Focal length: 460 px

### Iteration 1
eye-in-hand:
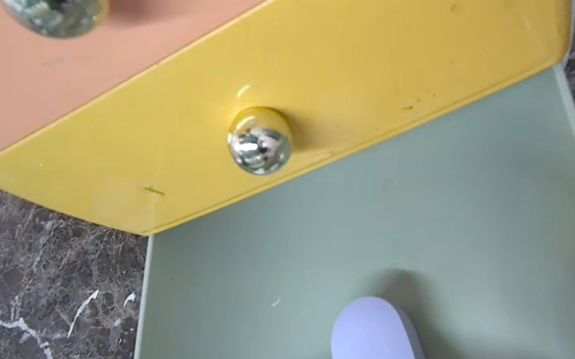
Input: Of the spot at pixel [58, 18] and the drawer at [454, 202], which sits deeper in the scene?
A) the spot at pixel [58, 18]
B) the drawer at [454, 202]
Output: B)
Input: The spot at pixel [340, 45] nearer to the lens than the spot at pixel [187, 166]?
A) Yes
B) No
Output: A)
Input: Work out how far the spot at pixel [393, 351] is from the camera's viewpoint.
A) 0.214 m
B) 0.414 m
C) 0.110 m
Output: A)
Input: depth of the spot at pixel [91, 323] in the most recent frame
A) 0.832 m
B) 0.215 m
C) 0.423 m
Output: C)

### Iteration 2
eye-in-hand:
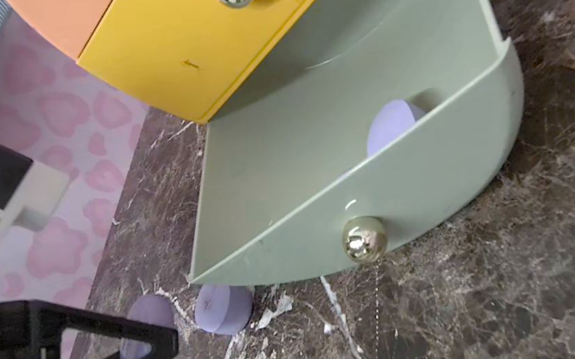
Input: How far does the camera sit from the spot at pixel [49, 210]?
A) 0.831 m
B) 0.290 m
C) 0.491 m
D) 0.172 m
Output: B)

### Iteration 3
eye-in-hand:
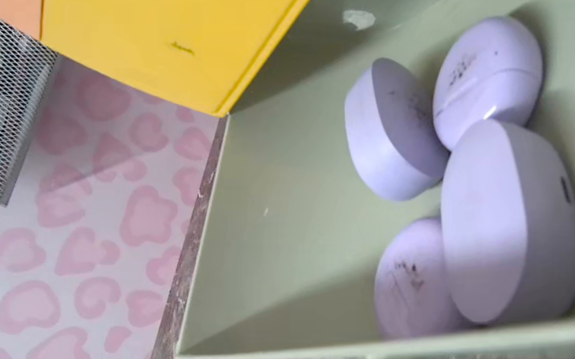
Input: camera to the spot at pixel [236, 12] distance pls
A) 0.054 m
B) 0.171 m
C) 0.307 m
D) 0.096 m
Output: B)
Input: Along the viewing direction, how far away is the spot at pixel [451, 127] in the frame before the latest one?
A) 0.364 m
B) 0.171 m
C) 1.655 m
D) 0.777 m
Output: B)
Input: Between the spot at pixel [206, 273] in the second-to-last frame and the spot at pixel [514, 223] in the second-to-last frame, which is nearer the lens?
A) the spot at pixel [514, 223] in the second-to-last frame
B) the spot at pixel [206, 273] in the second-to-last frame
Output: A)
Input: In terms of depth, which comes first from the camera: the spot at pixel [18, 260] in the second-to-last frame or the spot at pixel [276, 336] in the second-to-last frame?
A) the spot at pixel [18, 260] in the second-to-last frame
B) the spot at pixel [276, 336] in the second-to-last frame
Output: B)
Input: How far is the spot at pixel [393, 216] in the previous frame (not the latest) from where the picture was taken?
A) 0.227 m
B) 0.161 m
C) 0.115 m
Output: A)
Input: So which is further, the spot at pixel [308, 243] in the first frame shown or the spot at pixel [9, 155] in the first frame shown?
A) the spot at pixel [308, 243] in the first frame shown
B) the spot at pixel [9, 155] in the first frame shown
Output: A)
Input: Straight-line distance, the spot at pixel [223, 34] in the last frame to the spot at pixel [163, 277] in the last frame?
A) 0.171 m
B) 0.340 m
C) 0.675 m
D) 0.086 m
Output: C)
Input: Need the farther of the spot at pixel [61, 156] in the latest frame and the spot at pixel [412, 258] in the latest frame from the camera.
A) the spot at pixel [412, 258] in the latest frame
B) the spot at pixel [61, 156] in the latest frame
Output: B)
